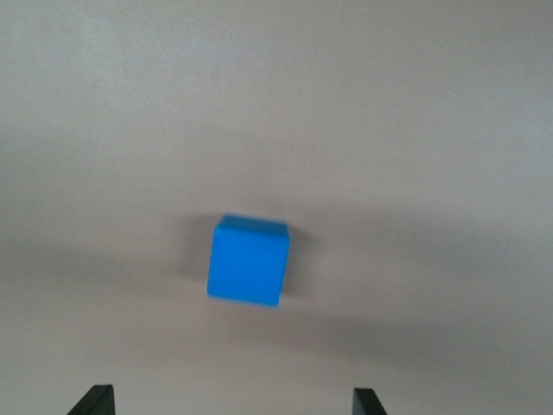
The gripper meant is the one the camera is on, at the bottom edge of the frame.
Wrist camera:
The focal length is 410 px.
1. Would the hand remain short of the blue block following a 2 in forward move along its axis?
yep
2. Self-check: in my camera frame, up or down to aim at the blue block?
up
